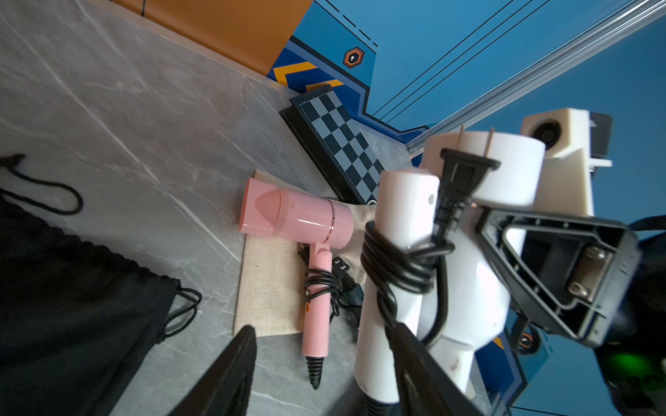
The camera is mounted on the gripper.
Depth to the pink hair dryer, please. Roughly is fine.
0.30 m
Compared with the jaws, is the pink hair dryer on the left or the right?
left
